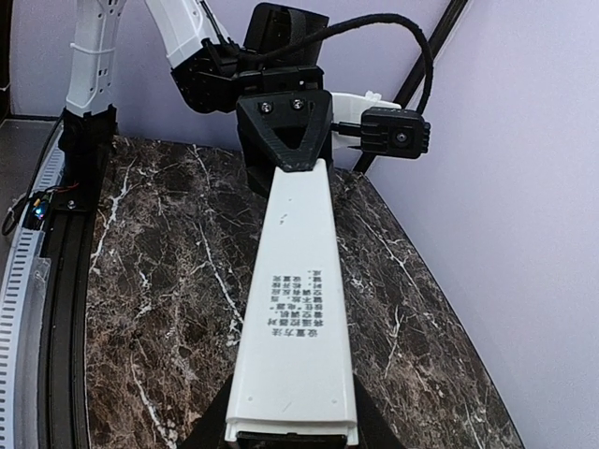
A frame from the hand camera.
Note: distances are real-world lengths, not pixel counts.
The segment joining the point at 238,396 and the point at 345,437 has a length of 26 millimetres.
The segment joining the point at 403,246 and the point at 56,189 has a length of 747 millimetres.
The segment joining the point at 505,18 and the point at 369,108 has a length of 697 millimetres.
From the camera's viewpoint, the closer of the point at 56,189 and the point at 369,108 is the point at 369,108.
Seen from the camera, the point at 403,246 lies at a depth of 750 millimetres.
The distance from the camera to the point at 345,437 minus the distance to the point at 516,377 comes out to -446 millimetres.
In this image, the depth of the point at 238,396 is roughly 65 millimetres.
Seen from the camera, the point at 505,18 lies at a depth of 546 millimetres.
